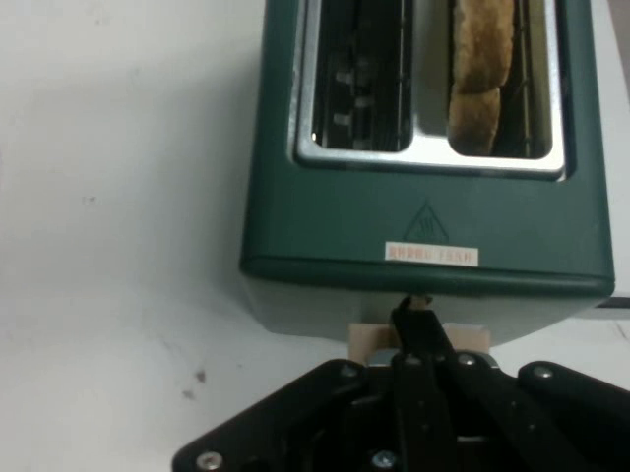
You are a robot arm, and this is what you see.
Prompt: Can you tell how far the lever at pixel <366, 340> is from the camera (meters)?
Response: 0.181

Prompt: Work out how far pixel <197, 141> is from the camera's viewpoint. Give it in meters.
Response: 0.395

Prompt: Between the bread at pixel <481, 69> and the lever at pixel <366, 340>, what's the distance (meters)?
Response: 0.097

